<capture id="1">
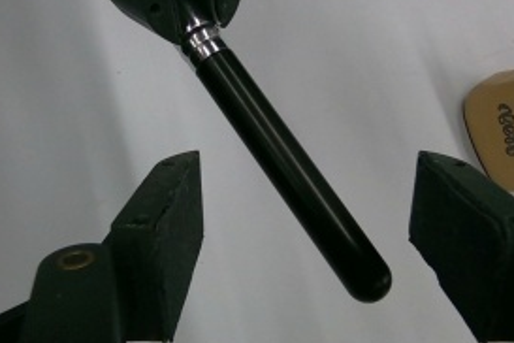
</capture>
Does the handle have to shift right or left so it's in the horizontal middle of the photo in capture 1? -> left
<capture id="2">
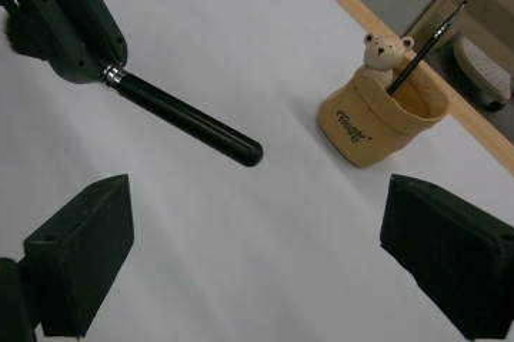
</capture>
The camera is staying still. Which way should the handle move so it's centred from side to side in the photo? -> right
